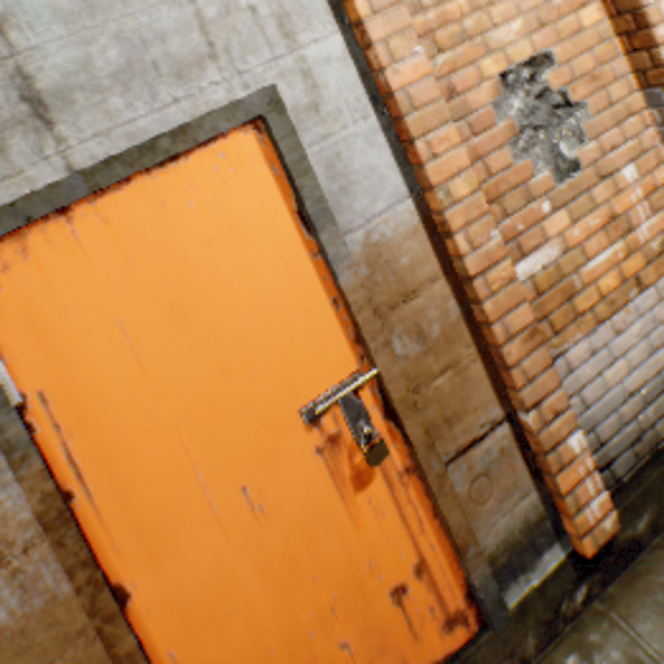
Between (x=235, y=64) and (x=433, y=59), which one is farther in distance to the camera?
(x=433, y=59)

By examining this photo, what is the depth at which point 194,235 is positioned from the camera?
8.83 ft

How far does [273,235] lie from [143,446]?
2.59ft

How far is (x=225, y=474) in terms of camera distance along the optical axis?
113 inches

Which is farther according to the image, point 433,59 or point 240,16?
point 433,59

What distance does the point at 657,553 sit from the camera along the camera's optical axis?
3.68 meters

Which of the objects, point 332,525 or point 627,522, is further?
point 627,522

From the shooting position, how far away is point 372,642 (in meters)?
3.20

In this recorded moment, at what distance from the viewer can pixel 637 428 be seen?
3789 millimetres

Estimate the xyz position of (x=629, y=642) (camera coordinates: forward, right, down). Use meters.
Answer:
(3.46, 1.15, 1.13)

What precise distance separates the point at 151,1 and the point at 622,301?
7.90 feet

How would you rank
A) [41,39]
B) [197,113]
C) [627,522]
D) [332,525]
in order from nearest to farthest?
[41,39] < [197,113] < [332,525] < [627,522]

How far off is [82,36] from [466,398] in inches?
75.5

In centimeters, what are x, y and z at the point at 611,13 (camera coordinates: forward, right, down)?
(344, 127, -144)

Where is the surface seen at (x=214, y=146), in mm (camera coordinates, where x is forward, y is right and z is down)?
(2676, -394, -639)

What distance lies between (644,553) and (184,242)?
2400mm

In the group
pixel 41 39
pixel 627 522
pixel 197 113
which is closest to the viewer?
pixel 41 39

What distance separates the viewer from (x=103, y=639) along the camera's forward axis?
2698 mm

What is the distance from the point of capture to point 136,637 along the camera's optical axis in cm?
287

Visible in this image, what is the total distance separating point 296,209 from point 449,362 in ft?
2.79

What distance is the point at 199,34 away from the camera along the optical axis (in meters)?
2.57

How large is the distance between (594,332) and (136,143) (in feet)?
7.05

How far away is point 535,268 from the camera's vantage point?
3431mm
